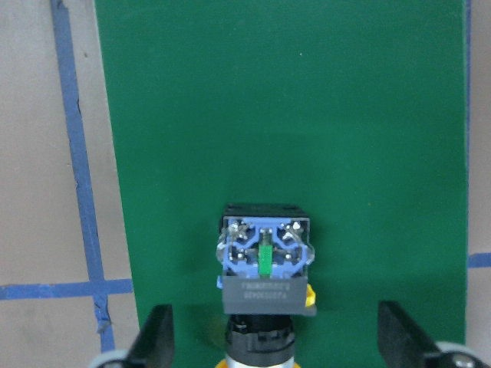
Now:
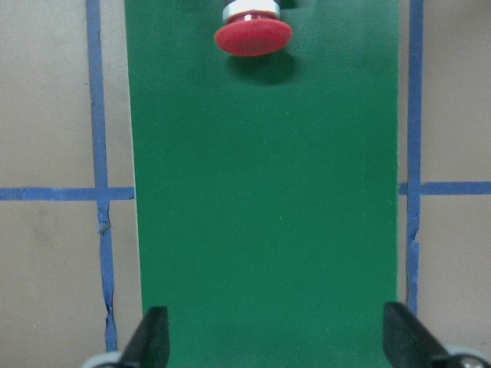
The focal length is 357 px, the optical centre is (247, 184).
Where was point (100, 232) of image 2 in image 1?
[100, 331]
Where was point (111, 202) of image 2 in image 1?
[110, 296]
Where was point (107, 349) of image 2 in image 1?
out of view
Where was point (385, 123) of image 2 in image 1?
[446, 232]
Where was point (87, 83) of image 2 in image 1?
[69, 163]
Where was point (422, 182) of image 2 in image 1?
[470, 254]
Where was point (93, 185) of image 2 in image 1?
[87, 279]
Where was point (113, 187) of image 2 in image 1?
[111, 279]
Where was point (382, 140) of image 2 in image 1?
[442, 252]
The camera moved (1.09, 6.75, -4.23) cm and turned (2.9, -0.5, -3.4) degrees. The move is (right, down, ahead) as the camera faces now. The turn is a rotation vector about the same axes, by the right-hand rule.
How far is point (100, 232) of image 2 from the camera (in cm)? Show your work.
Match in image 1: (100, 331)
Lens distortion: small
Without the rotation = (100, 331) rotated by (-2.9, 0.5, 3.4) degrees = (91, 343)
Parallax in y = 343 - 232 = 111 px
Pixels from centre = 343 - 184 = 159 px
Depth = (focal length · move down - pixels from centre · move ahead) / parallax = (357 · 6.75 - 159 · (-4.23)) / 111 = (2409.75 - (-672.57)) / 111 = 3082.32 / 111 = 27.8 cm
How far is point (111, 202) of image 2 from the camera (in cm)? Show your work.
Match in image 1: (110, 296)
Lens distortion: small
Without the rotation = (110, 296) rotated by (-2.9, 0.5, 3.4) degrees = (104, 307)
Parallax in y = 307 - 202 = 105 px
Pixels from centre = 307 - 184 = 123 px
Depth = (focal length · move down - pixels from centre · move ahead) / parallax = (357 · 6.75 - 123 · (-4.23)) / 105 = (2409.75 - (-520.29)) / 105 = 2930.04 / 105 = 27.9 cm
